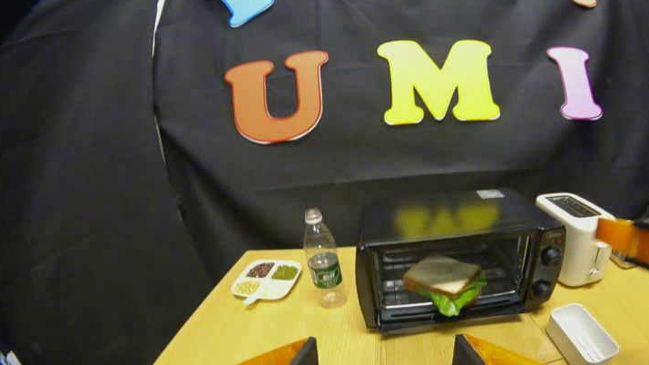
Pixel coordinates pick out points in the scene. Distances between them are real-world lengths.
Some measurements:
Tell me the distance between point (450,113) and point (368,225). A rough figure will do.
roughly 50 cm
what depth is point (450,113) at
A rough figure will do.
It's 74 cm away.
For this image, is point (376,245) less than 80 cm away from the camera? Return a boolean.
true
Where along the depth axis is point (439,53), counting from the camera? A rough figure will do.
I'd estimate 71 cm.
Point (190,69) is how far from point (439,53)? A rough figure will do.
Estimated: 75 cm.
